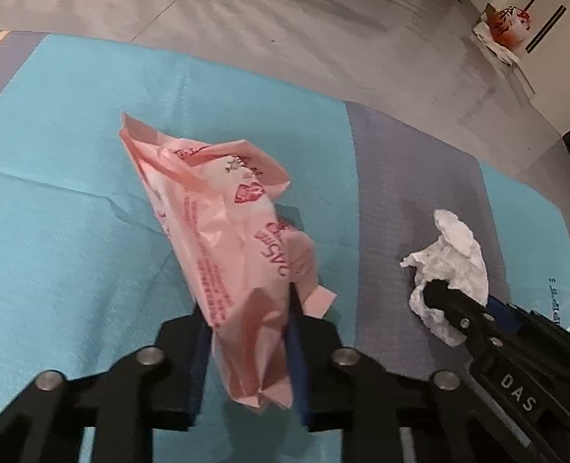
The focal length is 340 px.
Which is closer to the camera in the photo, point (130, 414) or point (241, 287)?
point (130, 414)

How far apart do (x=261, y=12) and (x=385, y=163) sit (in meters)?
0.880

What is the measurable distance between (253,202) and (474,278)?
0.130 m

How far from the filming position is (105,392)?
59 millimetres

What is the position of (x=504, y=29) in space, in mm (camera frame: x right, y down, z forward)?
(1651, -1399, 1713)

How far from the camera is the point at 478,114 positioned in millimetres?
1104

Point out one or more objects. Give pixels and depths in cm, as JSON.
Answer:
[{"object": "pink bag", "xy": [238, 241], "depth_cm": 10.8}]

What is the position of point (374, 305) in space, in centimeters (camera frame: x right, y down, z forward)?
(5.1, 4.2, 18.3)

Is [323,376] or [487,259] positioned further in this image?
[487,259]

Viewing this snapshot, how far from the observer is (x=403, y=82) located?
0.956 metres

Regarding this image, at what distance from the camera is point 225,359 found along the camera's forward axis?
0.334 ft

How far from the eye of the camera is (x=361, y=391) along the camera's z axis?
6.7 cm

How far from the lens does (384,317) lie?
0.183 meters

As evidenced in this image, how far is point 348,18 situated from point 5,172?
124.9 cm

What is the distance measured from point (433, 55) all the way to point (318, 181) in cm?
137.4

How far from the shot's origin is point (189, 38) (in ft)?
2.283

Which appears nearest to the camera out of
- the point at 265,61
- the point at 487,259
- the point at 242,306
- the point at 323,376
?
the point at 323,376

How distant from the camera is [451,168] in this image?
271 mm
